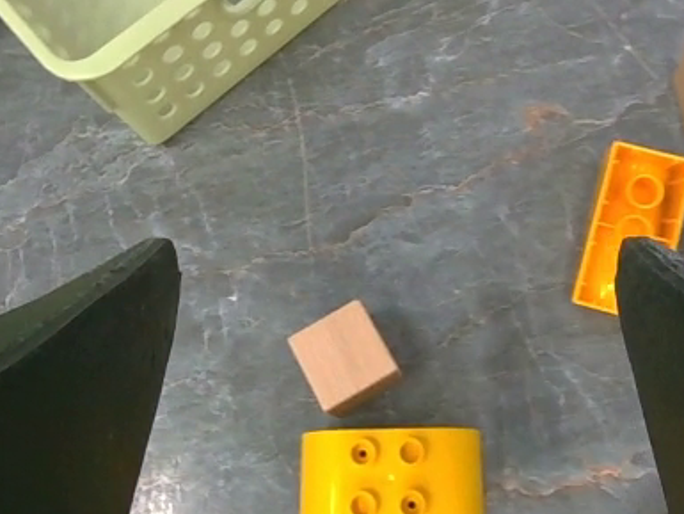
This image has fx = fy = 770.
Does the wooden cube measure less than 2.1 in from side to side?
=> yes
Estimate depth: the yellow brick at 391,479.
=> 9.9 in
